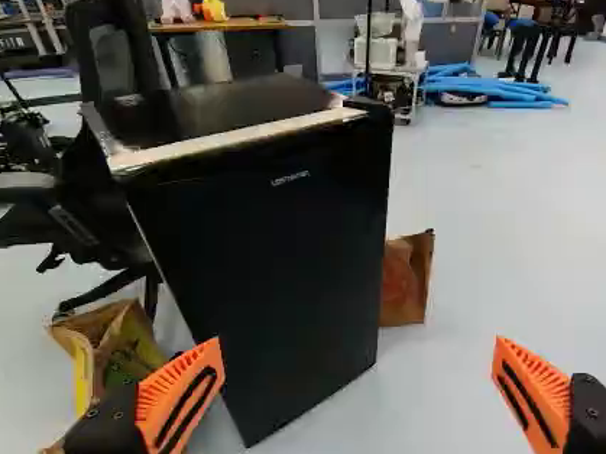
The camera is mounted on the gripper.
In the depth comparison of the point at (54, 51) and the point at (389, 138), the closer one is the point at (389, 138).
The distance from the camera to the point at (456, 172) is 7 ft.
Comparing how far the point at (243, 20) and the point at (164, 143) are from the camera, the nearer is the point at (164, 143).
Measured from the camera, the point at (498, 146) is 8 ft away.
The distance from the point at (456, 172) to the point at (243, 20) is 7 ft.
The point at (479, 91) lies at roughly 11 ft from the camera.
The 3D distance between the point at (479, 91) and the point at (389, 138) comes to 11 ft.
